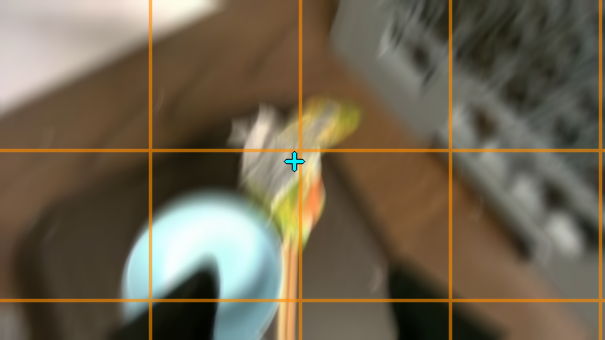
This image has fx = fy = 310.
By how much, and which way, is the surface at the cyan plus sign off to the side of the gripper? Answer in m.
About 0.009 m left, I think.

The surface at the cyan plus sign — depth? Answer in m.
0.264 m or so.

